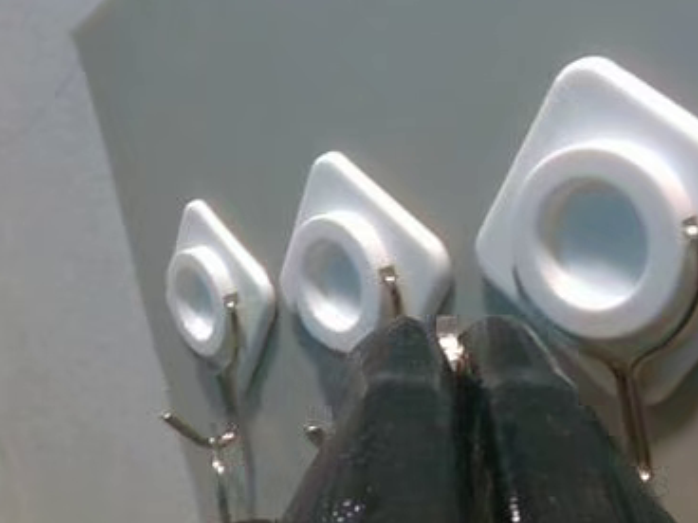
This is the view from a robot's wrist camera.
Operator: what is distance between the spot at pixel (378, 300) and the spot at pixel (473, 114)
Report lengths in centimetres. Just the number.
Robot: 4.1
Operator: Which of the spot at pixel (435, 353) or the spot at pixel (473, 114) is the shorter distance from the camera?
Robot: spot at pixel (435, 353)
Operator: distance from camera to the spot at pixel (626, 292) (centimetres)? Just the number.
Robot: 11.0
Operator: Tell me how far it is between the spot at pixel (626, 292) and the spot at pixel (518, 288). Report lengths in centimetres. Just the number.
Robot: 2.1
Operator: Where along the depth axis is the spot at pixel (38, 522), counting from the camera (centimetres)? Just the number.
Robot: 42.9
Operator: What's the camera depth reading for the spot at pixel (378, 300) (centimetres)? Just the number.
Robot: 15.1
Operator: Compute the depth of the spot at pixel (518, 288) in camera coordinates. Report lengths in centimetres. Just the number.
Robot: 12.7
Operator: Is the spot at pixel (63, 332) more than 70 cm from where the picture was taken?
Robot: No
